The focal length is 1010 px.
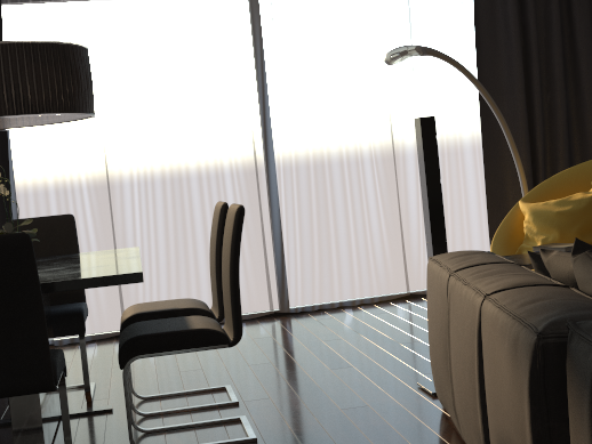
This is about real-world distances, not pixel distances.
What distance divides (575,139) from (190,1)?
3162 millimetres

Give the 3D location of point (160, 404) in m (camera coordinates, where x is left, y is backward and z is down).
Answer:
(0.67, -4.97, 0.90)

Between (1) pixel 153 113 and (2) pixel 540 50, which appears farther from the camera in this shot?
(2) pixel 540 50

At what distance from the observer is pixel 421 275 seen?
7.83 m

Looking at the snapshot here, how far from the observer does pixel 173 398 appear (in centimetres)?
507

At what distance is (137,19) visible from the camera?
23.8ft

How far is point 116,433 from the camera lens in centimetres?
448

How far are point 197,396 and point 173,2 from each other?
3.38 metres

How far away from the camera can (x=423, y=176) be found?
465 centimetres

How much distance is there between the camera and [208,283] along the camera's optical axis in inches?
291

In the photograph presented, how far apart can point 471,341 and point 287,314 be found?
4546mm

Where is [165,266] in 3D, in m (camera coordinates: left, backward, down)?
(0.95, -7.31, 0.32)

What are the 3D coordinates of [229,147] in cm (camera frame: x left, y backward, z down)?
(49, -738, -55)

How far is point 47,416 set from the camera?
4295 millimetres

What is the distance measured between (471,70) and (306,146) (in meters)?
1.52

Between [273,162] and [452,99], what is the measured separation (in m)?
1.52

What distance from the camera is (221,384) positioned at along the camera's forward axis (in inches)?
209

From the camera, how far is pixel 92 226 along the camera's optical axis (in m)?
7.20

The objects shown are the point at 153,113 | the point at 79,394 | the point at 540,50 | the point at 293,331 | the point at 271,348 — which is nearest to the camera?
the point at 79,394

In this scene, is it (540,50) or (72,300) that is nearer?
(72,300)

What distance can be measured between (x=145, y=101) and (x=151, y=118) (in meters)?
0.13

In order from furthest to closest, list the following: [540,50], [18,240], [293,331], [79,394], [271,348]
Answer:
[540,50]
[293,331]
[271,348]
[79,394]
[18,240]
